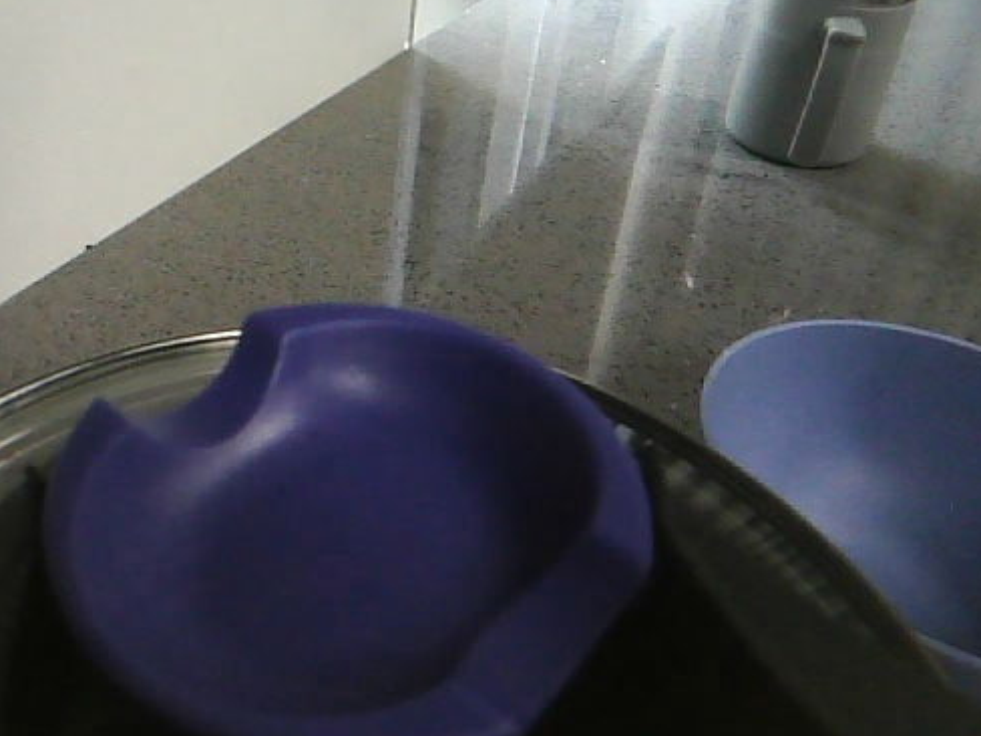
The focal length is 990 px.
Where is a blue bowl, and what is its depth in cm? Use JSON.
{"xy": [370, 549], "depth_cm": 10.2}
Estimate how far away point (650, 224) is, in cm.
53.2
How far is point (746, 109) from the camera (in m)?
0.61
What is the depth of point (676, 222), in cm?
53.6
